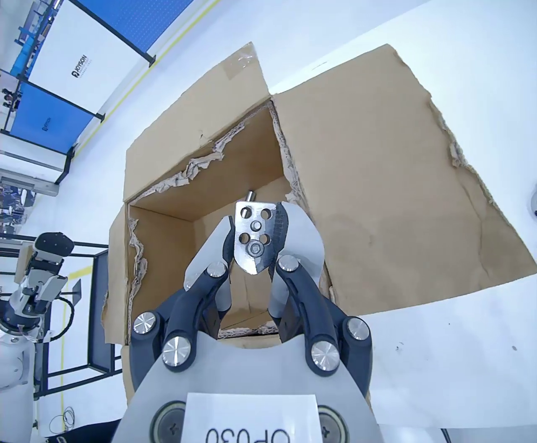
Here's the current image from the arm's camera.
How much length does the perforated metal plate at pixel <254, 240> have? 4.1 cm.
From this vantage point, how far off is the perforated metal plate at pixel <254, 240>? 11.4 cm.
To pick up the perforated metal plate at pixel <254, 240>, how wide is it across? 2.1 cm.
